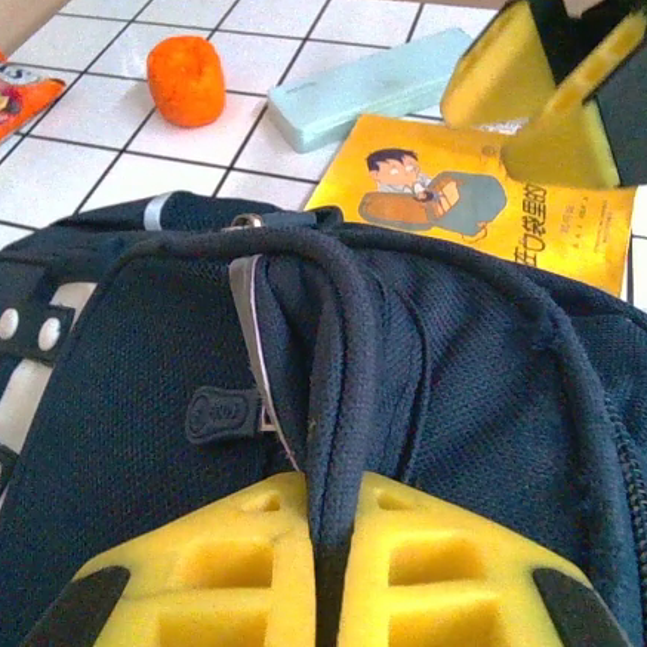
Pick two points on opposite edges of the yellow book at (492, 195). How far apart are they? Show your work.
Physical size: about 21.1 cm
Endpoints: (337, 153), (629, 233)
Apparent size = sqrt((629 - 337)^2 + (233 - 153)^2) = 303 px
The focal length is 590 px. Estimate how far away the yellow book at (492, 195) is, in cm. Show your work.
Distance from the camera = focal length * physical size / apparent size = 590 * 21.1 / 303 = 41.1 cm
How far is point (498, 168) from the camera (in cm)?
42.7
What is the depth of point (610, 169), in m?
0.201
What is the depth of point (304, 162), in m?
0.472
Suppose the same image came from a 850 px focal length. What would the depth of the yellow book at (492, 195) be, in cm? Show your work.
Distance from the camera = focal length * physical size / apparent size = 850 * 21.1 / 303 = 59.2 cm
